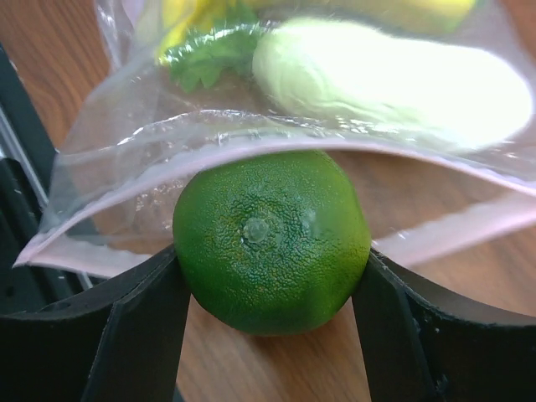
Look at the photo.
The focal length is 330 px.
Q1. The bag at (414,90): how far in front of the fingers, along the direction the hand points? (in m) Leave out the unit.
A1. 0.07

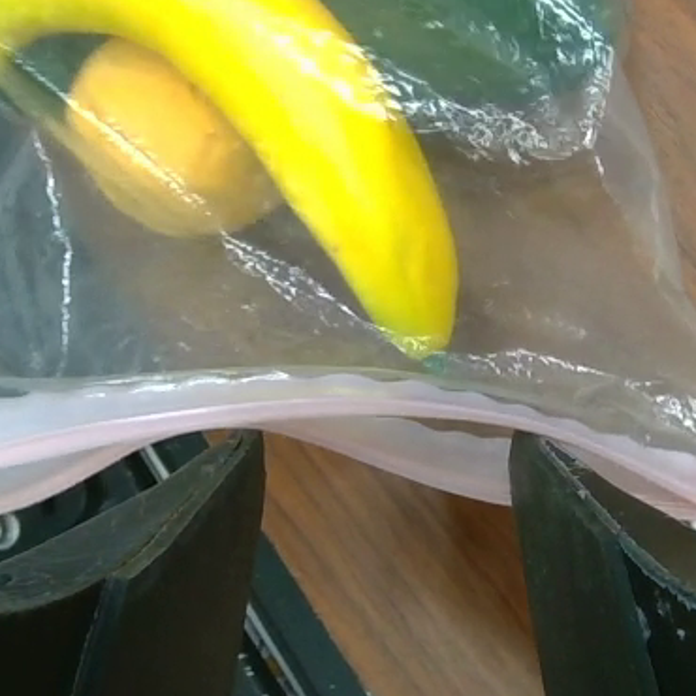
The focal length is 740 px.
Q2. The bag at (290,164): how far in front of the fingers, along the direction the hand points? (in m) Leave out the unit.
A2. 0.06

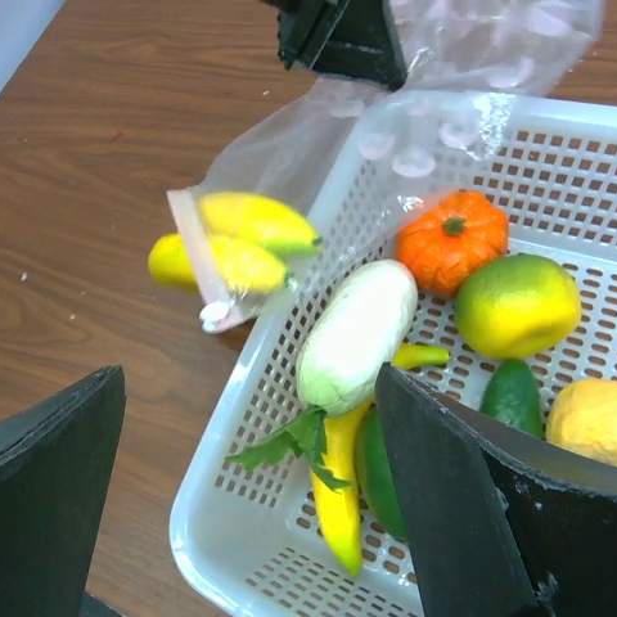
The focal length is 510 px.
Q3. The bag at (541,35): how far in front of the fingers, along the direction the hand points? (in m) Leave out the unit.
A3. 0.26

